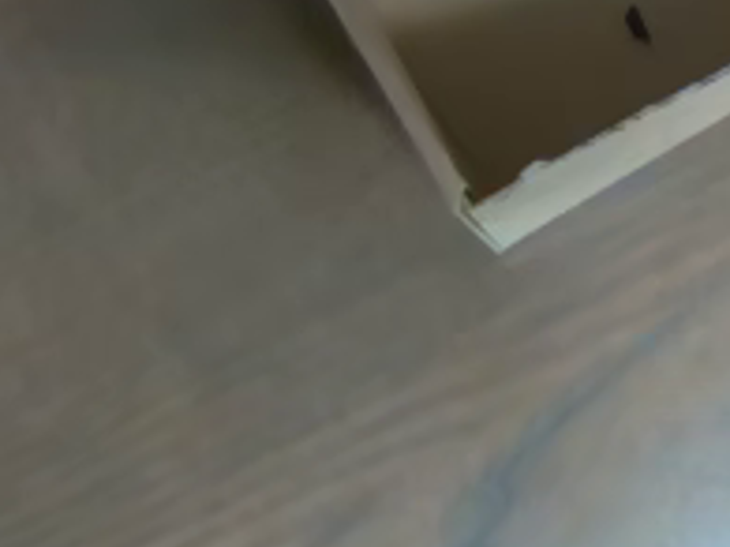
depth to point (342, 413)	14.4 in
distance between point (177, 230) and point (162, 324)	1.1 in
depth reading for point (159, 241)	15.0 in
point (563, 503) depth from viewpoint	13.8 in
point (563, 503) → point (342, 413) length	2.7 in
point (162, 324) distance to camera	14.9 in
